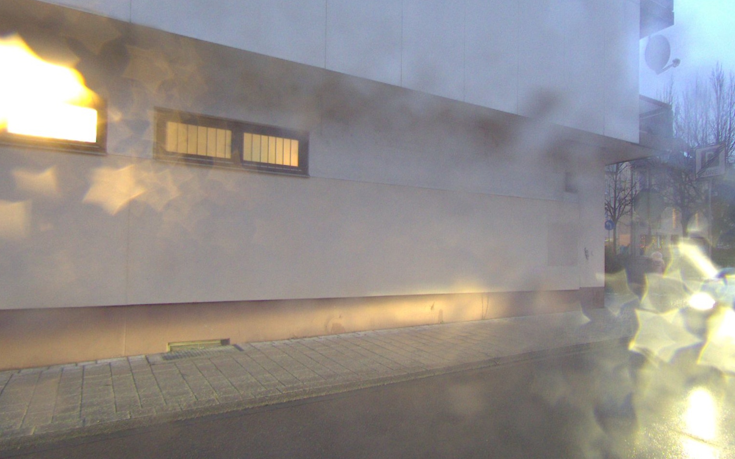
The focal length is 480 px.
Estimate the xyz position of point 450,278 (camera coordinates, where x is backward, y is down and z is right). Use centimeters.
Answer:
(-887, 88, 157)

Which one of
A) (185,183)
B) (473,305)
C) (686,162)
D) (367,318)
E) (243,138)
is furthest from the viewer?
(686,162)

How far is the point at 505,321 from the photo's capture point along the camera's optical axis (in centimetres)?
936

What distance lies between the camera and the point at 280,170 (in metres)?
7.30

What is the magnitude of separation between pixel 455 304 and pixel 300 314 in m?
3.12

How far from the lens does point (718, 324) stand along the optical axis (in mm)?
6389

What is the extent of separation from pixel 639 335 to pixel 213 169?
7.34 m

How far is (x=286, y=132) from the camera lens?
294 inches

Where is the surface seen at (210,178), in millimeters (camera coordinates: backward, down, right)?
(-6772, -679, -2196)

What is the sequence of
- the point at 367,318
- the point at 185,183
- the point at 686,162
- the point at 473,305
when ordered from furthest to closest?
the point at 686,162
the point at 473,305
the point at 367,318
the point at 185,183

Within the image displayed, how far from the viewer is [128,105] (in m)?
6.31

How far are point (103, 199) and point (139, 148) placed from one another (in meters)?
0.78

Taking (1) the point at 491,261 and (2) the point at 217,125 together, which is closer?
(2) the point at 217,125

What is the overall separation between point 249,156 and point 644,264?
1214cm

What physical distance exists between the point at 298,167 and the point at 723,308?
21.1 feet

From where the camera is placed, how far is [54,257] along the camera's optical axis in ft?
19.3

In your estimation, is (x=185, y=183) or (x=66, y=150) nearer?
(x=66, y=150)

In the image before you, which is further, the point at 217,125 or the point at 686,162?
the point at 686,162

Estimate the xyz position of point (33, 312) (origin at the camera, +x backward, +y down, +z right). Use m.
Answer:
(-5.78, 0.95, -3.95)

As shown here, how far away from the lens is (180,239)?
6.56 meters

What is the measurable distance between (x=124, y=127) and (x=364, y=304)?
4298 millimetres

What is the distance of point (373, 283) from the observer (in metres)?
8.04

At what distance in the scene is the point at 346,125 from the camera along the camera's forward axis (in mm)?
7886
